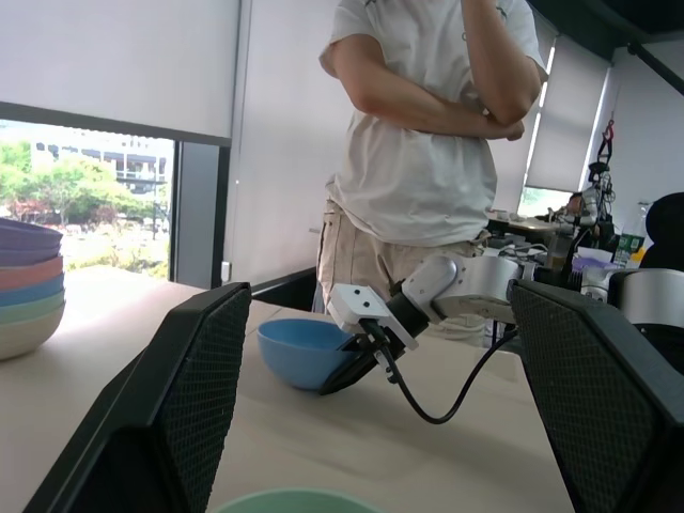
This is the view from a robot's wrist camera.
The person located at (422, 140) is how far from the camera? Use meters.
Approximately 0.842 meters
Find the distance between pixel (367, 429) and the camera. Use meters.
Approximately 0.409 meters
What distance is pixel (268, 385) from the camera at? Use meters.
Approximately 0.460 meters
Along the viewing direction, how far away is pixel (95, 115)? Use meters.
Approximately 0.870 meters
